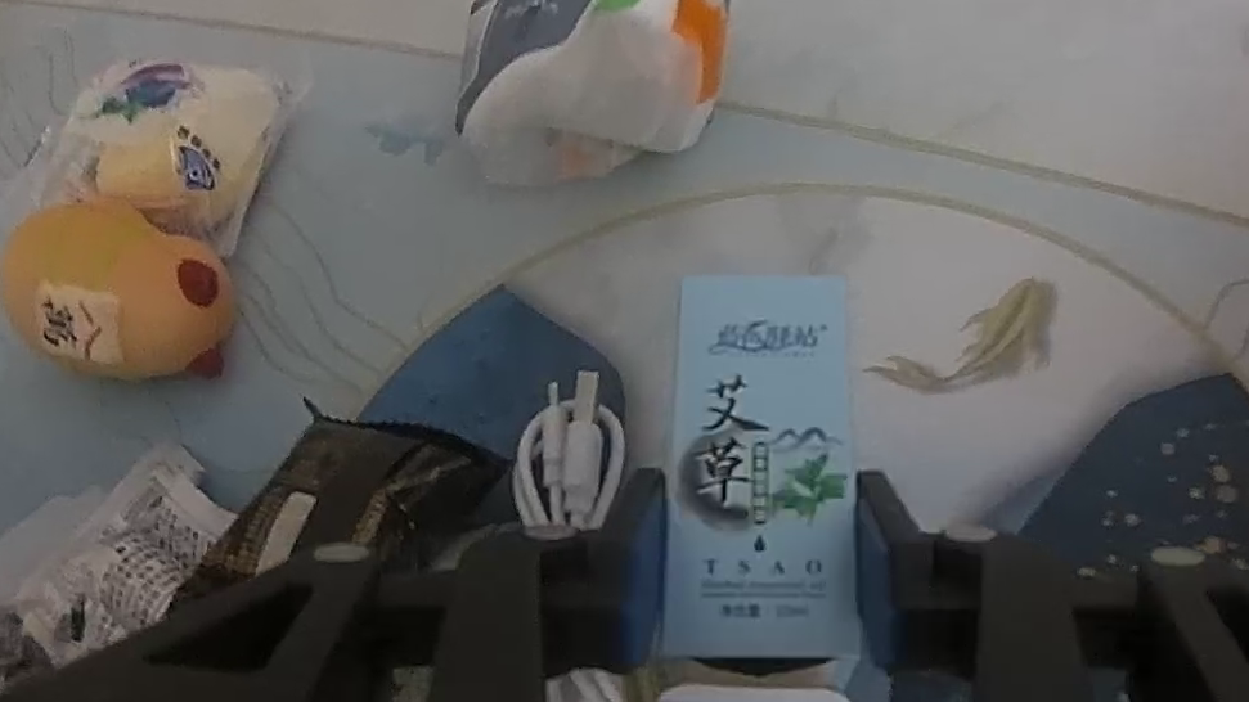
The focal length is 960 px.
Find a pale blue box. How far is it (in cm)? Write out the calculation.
Location: (759, 563)
Endpoints: (672, 468), (853, 468)
Apparent size = 853 - 672 = 181 px
Actual size ≈ 2.6 cm
Depth = focal length × actual size / apparent size = 960 × 2.6 / 181 = 13.8 cm
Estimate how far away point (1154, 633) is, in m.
0.079
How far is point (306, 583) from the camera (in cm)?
8.0
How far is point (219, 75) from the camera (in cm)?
26.5
